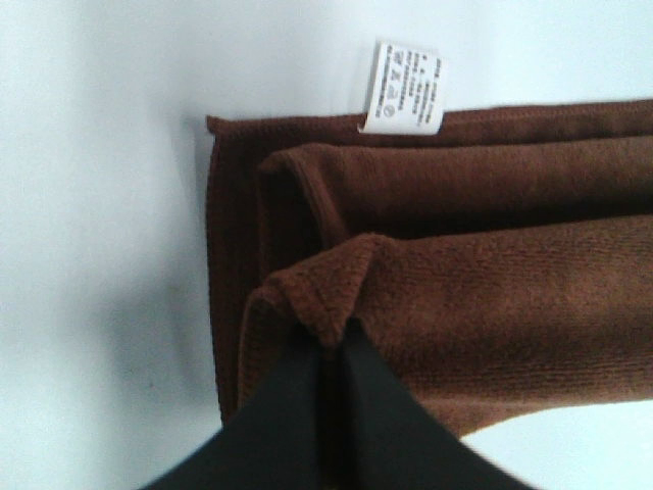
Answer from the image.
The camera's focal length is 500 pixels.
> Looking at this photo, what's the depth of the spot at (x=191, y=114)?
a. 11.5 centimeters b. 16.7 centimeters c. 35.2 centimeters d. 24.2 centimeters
b
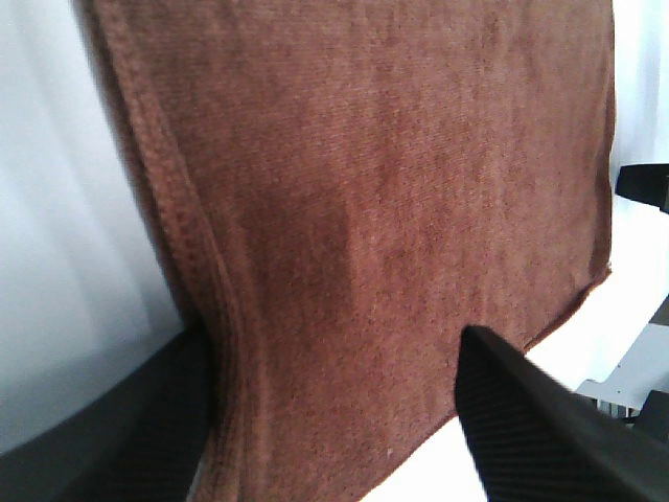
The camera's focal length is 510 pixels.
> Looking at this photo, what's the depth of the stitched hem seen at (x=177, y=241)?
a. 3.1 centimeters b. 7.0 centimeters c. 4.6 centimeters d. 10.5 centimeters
d
